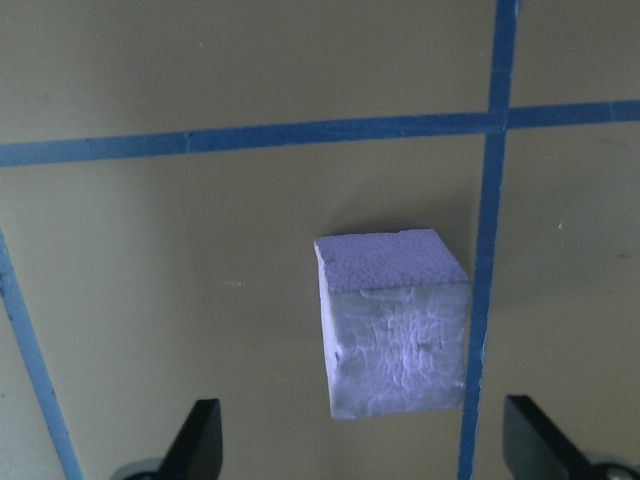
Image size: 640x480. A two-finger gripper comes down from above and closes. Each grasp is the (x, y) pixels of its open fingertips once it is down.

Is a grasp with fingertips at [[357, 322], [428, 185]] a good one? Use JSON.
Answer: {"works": false, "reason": "finger_hits_object"}

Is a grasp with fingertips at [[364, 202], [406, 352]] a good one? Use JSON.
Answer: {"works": false, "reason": "finger_hits_object"}

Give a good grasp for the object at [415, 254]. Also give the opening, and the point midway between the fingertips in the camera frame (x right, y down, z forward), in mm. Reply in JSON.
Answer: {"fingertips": [[304, 362], [471, 264]], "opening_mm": 90, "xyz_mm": [28, 36, 214]}

